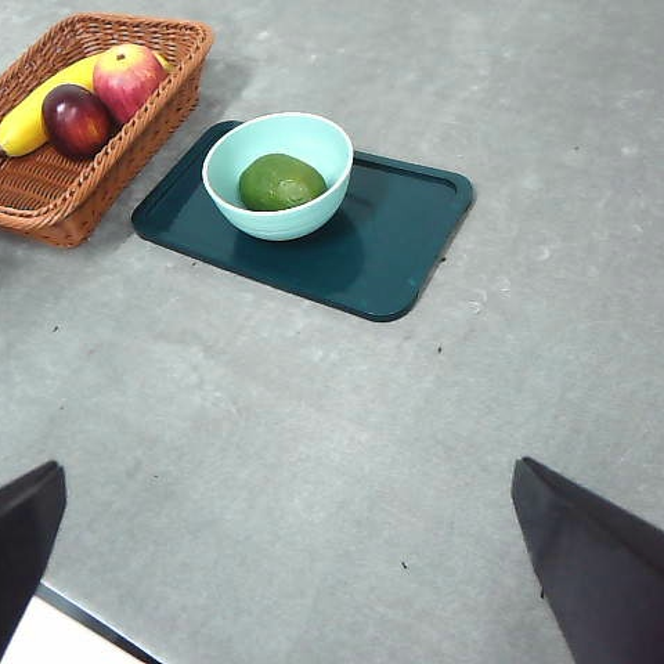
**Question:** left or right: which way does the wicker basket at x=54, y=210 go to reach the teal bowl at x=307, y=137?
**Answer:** Right

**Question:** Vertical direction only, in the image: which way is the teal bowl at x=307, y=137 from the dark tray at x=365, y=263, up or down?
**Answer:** Up

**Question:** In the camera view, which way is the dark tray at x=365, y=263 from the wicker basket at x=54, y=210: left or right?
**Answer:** Right

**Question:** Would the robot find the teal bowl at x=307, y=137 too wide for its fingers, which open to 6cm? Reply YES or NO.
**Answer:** YES

